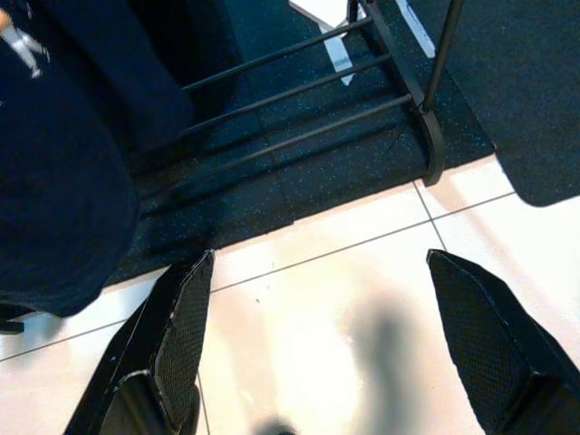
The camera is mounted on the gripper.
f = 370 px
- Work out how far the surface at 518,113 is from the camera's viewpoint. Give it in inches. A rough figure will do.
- Roughly 30in from the viewpoint.
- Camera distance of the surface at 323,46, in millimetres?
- Looks like 909mm.
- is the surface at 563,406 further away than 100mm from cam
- No.
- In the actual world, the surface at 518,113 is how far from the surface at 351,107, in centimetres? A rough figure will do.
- Looks like 35cm.
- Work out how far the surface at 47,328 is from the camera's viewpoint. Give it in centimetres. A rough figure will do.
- Around 78cm.
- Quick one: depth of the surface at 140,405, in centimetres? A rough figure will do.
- 7cm from the camera.
